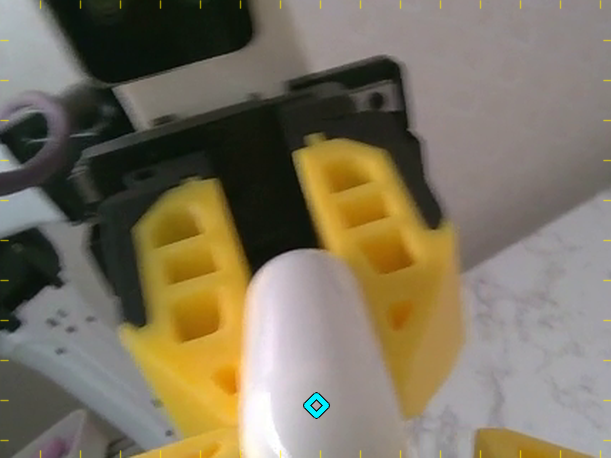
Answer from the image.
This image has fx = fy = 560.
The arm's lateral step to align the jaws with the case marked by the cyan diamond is 0.007 m to the left.
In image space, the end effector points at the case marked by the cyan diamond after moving up.
